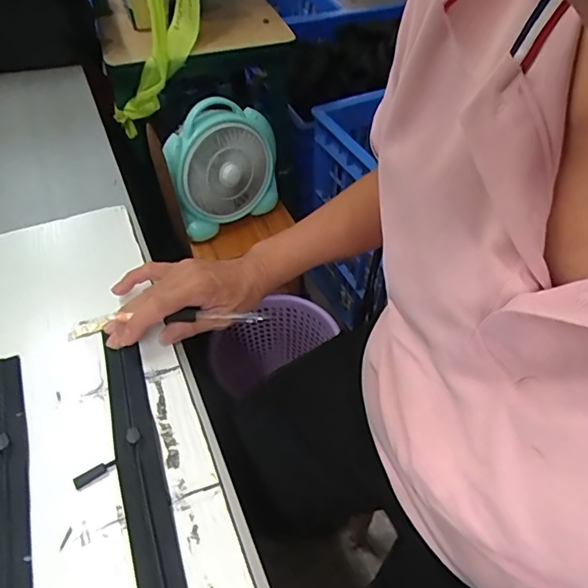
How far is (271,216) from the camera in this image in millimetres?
1065

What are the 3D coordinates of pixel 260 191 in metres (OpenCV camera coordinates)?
(-0.067, -0.207, 1.013)

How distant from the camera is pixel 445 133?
0.848 feet

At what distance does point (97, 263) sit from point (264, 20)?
60.4 centimetres

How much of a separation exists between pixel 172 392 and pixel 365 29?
59.06 inches

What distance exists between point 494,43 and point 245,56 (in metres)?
0.828

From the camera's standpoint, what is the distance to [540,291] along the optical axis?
0.217 m

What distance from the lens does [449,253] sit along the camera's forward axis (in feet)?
0.894

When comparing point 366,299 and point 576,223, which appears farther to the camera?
point 366,299

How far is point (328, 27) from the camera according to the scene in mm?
1605

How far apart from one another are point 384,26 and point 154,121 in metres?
0.986

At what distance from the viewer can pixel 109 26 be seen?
0.904 metres

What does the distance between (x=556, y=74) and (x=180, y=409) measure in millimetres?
349

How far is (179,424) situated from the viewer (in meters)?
0.407

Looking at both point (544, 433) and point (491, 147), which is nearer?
point (491, 147)

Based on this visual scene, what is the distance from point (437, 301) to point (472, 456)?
0.304 ft

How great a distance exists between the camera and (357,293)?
3.898 feet

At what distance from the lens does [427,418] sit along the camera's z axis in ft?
1.058

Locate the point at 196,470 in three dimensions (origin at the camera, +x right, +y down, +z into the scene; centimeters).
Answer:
(-7.5, 13.5, 38.1)

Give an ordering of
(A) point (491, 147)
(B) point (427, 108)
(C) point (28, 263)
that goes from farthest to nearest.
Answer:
(C) point (28, 263), (B) point (427, 108), (A) point (491, 147)

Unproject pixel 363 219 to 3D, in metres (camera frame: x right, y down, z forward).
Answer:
(0.071, -0.075, 0.504)

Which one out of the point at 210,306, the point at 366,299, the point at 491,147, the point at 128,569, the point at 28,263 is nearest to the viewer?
the point at 491,147

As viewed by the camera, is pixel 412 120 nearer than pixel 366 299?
Yes
